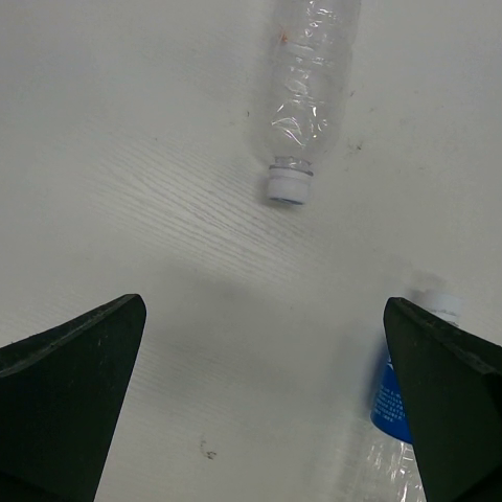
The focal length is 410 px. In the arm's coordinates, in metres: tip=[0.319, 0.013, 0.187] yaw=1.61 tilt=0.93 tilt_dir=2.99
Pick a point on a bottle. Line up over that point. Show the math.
Bottle: at (305, 105)
Going straight down, the gripper lands at: (219, 284)
Gap right in the image ~ 0.067 m
Gap up in the image ~ 0.144 m
Image right, in the arm's axes = (cos(yaw), sin(yaw)) = (cos(1.61), sin(1.61)) = (-0.039, 0.999)
Image up, in the arm's axes = (-sin(yaw), cos(yaw)) = (-0.999, -0.039)
Move = gap right * image right + gap up * image up = 0.067 * (-0.039, 0.999) + 0.144 * (-0.999, -0.039) = (-0.146, 0.061) m
Goal = tip + move = (0.319, 0.013) + (-0.146, 0.061) = (0.173, 0.074) m
Length of the move = sqrt((-0.146)**2 + 0.061**2) = 0.158 m
Already lined up (within 0.02 m)? 0.158 >= 0.02, so no
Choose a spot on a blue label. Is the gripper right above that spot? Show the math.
Blue label: at (389, 417)
Going straight down, the gripper lands at: (219, 284)
Gap right in the image ~ 0.121 m
Gap up in the image ~ -0.098 m
Image right, in the arm's axes = (cos(yaw), sin(yaw)) = (cos(1.61), sin(1.61)) = (-0.039, 0.999)
Image up, in the arm's axes = (-sin(yaw), cos(yaw)) = (-0.999, -0.039)
Move = gap right * image right + gap up * image up = 0.121 * (-0.039, 0.999) + (-0.098) * (-0.999, -0.039) = (0.093, 0.125) m
Goal = tip + move = (0.319, 0.013) + (0.093, 0.125) = (0.412, 0.138) m
Length of the move = sqrt(0.093**2 + 0.125**2) = 0.156 m
Lined up (within 0.02 m)? 0.156 >= 0.02, so no
